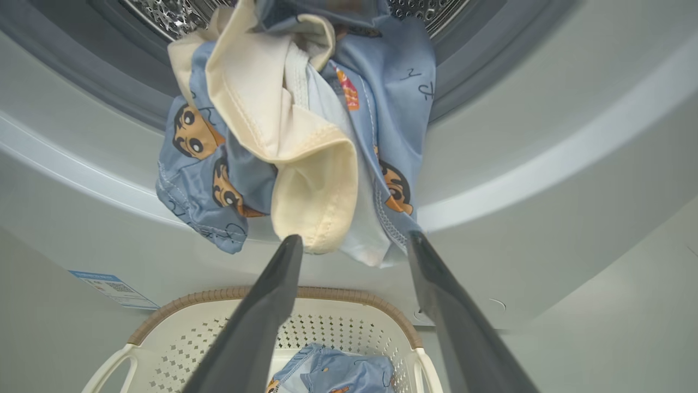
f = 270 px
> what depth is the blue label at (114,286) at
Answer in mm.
The camera is 328 mm from the blue label at (114,286).
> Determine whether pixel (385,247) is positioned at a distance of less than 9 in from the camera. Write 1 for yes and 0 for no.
1
